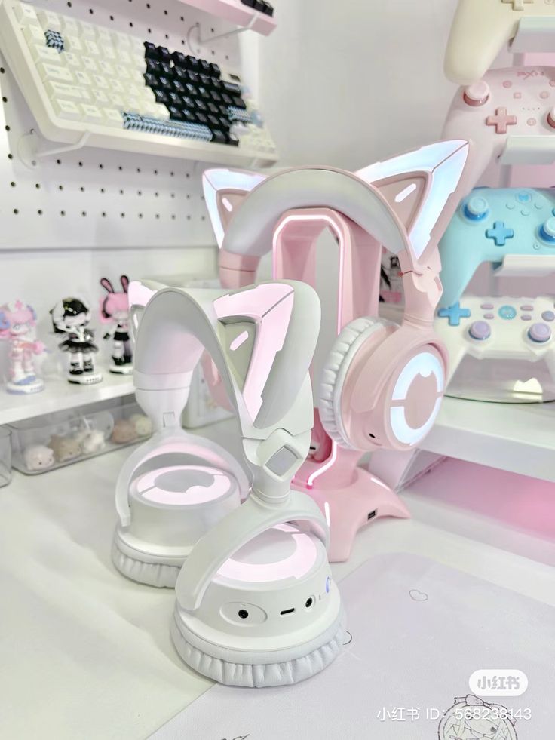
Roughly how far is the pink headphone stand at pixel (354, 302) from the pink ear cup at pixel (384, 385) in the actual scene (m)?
0.076 m

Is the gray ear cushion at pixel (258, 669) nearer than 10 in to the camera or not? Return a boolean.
false

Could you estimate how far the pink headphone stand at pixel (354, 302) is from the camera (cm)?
55.7 cm

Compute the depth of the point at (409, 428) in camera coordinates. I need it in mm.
535 mm

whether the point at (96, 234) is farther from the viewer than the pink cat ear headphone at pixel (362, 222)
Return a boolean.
true

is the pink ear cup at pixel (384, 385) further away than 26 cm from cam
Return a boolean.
true

